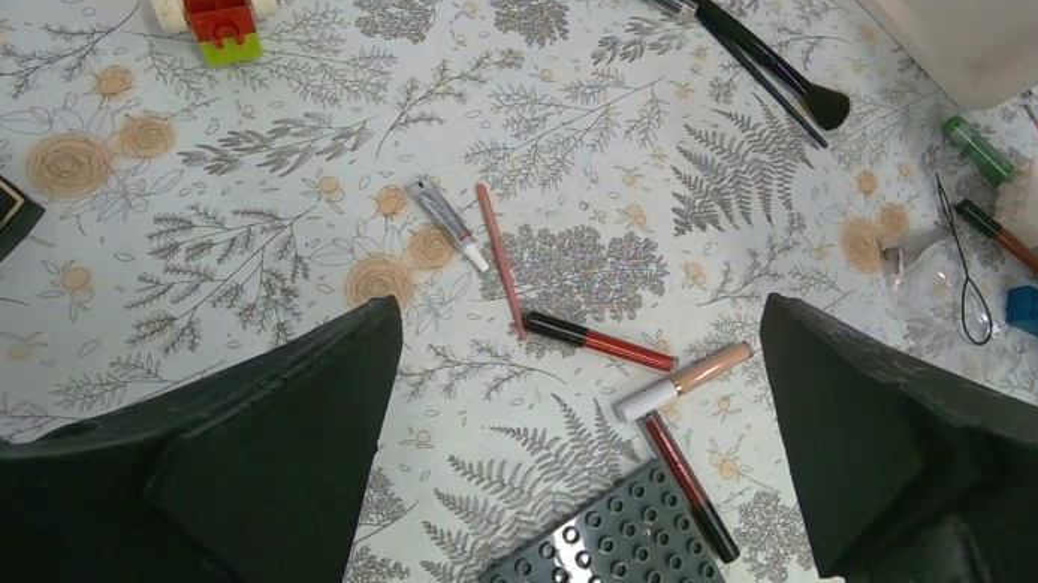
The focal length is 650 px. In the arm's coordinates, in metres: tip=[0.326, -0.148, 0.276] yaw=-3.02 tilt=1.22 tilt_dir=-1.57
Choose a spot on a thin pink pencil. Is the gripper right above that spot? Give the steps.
Thin pink pencil: at (482, 190)
Where the gripper would land: (454, 395)
Offset right in the picture ≈ 0.009 m
Offset up in the picture ≈ 0.132 m
Picture right, in the arm's axes = (cos(yaw), sin(yaw)) = (cos(-3.02), sin(-3.02)) = (-0.993, -0.121)
Picture up, in the arm's axes = (-sin(yaw), cos(yaw)) = (0.121, -0.993)
Move = offset right × picture right + offset up × picture up = 0.009 × (-0.993, -0.121) + 0.132 × (0.121, -0.993) = (0.007, -0.132) m
Goal = tip + move = (0.326, -0.148) + (0.007, -0.132) = (0.333, -0.280) m
Length of the move = √(0.007² + (-0.132)²) = 0.132 m
Lined up (within 0.02 m)? 0.132 ≥ 0.02, so no
